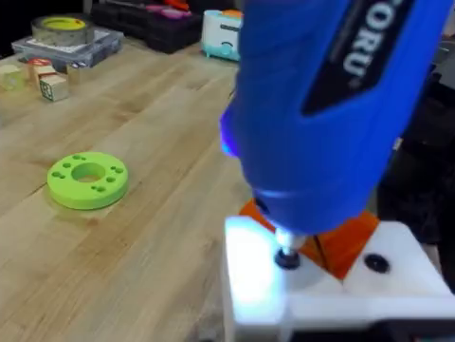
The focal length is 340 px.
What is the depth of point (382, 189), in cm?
46.6
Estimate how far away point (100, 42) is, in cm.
70.3
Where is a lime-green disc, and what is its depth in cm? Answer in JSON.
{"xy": [88, 175], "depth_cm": 41.7}
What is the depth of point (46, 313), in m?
0.284
